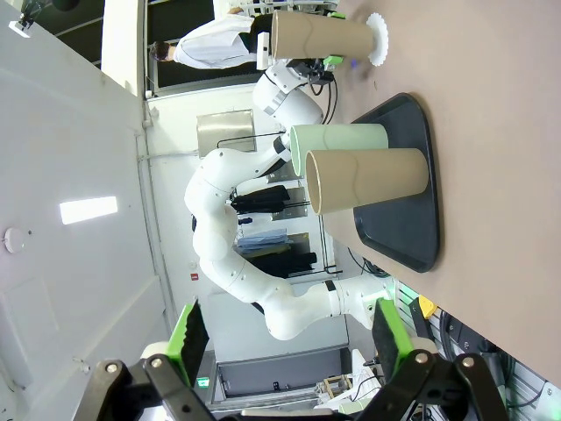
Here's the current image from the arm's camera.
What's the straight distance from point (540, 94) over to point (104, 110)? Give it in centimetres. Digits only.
379

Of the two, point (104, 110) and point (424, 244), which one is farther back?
point (104, 110)

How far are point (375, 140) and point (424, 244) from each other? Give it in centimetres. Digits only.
19

